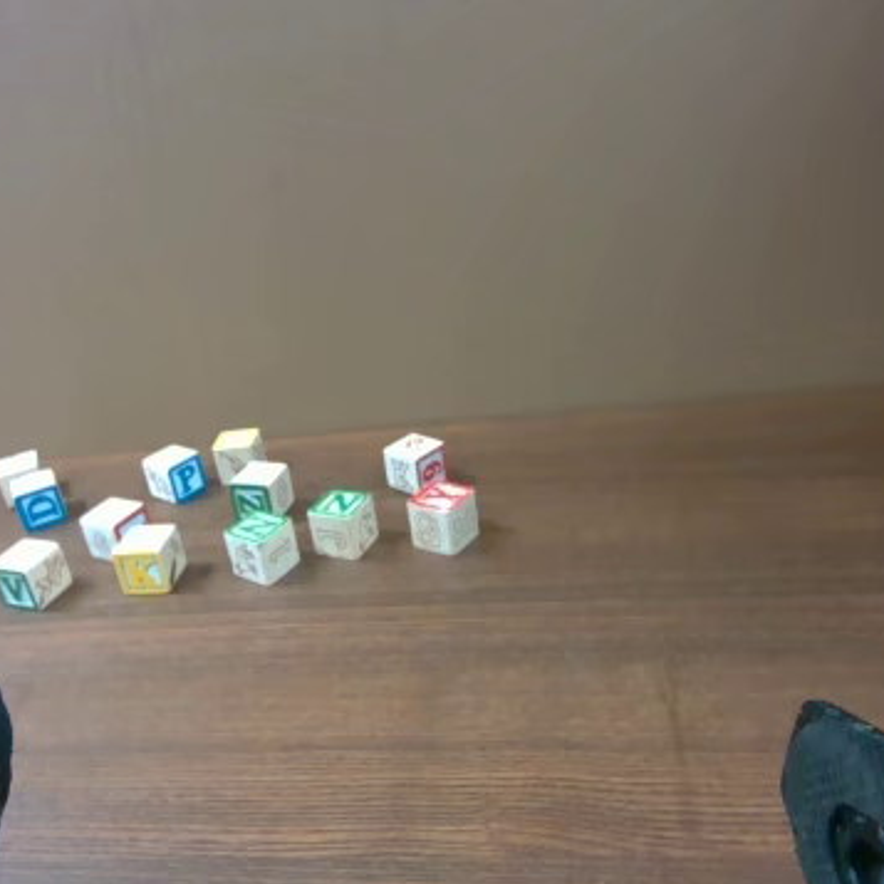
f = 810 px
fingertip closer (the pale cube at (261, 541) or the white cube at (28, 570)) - the pale cube
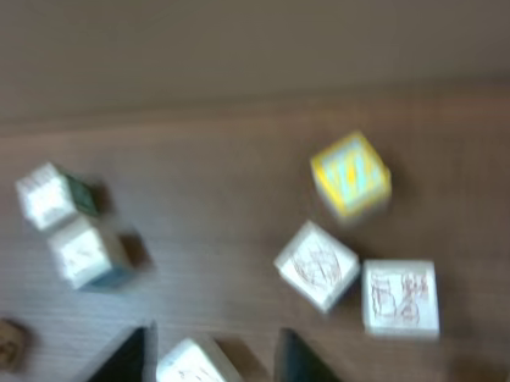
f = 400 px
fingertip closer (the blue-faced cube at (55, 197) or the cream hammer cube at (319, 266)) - the cream hammer cube
